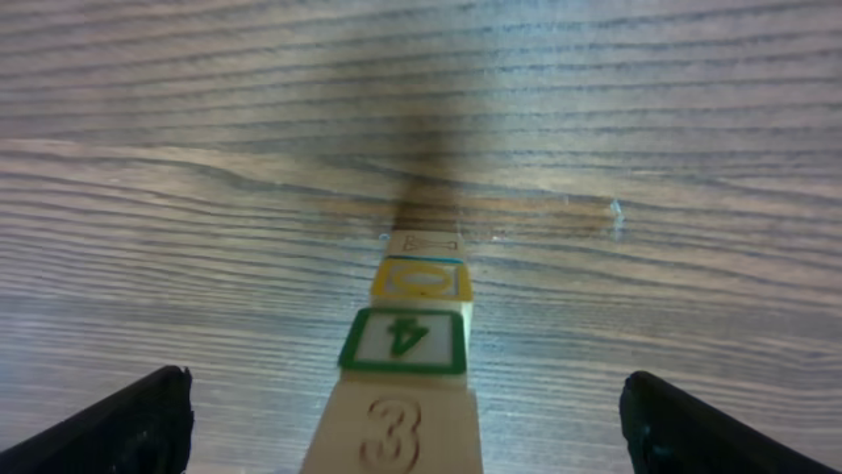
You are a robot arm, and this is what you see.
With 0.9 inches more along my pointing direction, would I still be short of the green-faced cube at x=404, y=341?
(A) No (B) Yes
A
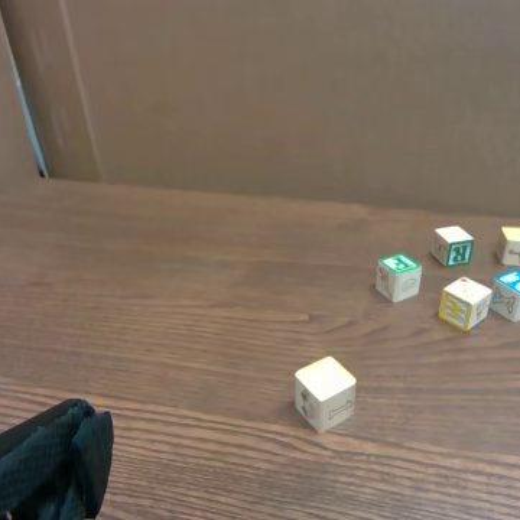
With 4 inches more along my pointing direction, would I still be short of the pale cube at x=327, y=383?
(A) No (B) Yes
B
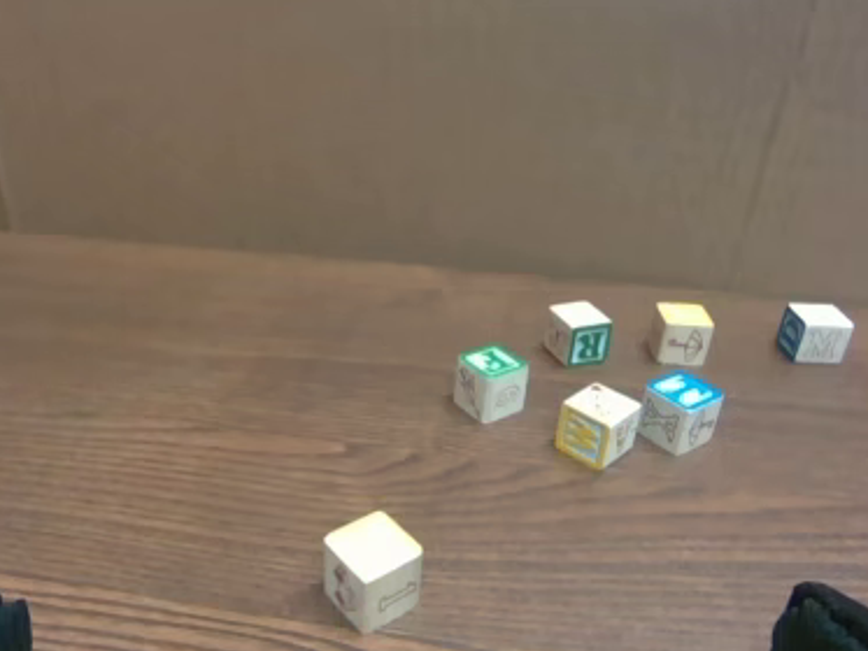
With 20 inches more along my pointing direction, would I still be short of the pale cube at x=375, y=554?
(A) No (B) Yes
A
